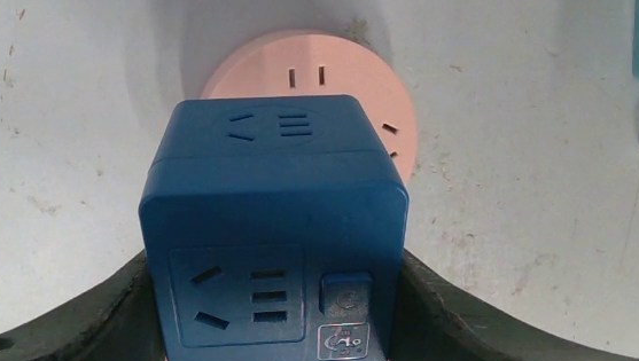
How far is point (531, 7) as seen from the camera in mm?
254

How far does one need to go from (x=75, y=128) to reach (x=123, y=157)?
0.080 feet

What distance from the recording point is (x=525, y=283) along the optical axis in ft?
1.039

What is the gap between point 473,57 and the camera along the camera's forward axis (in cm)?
25.5

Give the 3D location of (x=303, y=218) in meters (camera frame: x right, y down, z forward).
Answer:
(-0.004, 0.008, 0.107)

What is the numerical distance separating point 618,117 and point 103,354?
300 mm

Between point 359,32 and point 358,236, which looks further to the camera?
point 359,32

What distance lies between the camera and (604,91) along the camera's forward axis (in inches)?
11.10

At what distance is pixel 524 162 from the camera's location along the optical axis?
0.284 m

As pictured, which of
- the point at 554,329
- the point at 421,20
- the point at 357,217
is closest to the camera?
the point at 357,217

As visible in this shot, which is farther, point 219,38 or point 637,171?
point 637,171

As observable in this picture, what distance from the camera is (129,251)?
0.242 meters

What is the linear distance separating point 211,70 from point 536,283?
0.239 metres

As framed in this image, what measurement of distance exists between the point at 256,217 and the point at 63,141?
0.155 metres

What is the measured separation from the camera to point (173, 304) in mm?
112

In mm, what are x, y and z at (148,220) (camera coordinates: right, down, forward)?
(-36, 9, 102)

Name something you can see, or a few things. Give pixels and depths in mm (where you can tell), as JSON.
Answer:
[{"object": "blue cube-shaped plug adapter", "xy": [274, 227], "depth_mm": 107}, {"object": "round pink socket hub", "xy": [367, 89]}]

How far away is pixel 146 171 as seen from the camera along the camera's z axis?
23.1cm
